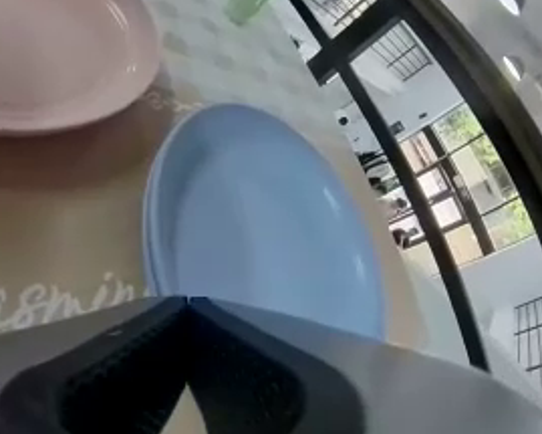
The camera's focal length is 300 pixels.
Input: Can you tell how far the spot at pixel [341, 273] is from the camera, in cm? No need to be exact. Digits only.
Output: 30
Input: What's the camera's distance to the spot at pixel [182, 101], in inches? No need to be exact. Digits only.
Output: 10
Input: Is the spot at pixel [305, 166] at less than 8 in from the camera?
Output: No.
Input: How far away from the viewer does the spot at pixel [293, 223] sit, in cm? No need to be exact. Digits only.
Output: 30
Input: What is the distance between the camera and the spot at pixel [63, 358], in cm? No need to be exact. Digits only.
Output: 6
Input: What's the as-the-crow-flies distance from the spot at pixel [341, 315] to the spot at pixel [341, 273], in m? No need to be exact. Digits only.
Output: 0.04
